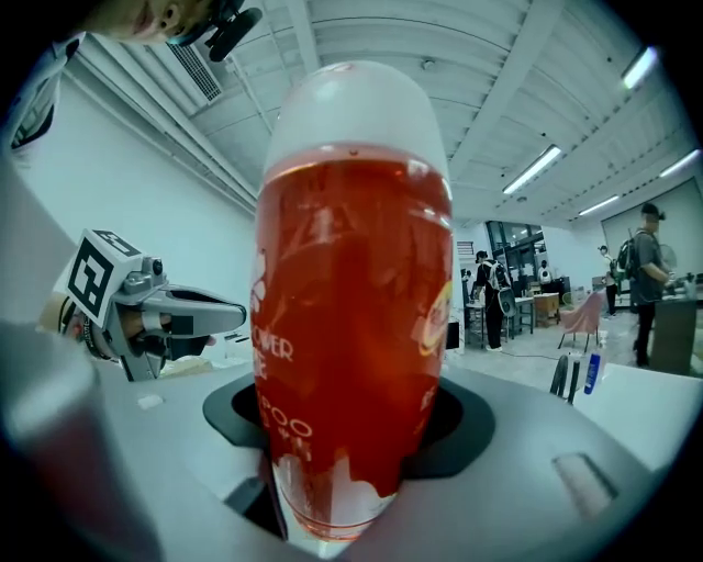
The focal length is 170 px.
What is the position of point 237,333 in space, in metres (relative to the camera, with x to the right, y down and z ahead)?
(-1.631, 0.808, 2.094)

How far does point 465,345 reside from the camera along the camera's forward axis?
101.73 inches

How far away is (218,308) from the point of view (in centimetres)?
13.8

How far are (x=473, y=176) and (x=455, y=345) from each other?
2704 mm

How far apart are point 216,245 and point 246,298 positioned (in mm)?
968

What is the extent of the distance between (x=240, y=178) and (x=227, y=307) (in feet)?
7.434

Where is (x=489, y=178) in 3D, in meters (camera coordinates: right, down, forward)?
(2.316, -1.655, 2.035)

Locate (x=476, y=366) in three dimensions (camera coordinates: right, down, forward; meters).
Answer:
(1.690, 1.184, 1.759)

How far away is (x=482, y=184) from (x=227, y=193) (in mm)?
4049

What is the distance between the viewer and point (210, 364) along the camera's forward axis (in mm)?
862

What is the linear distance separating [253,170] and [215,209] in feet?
2.421

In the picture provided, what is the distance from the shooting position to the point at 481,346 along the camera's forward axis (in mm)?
2354

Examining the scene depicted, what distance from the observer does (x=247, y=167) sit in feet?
5.904

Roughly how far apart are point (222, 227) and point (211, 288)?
0.860m

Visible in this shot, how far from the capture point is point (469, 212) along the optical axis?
9.444ft

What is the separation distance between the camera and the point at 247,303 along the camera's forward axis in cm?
247.0

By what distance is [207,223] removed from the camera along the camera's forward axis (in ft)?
5.526

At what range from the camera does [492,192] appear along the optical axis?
2399 mm
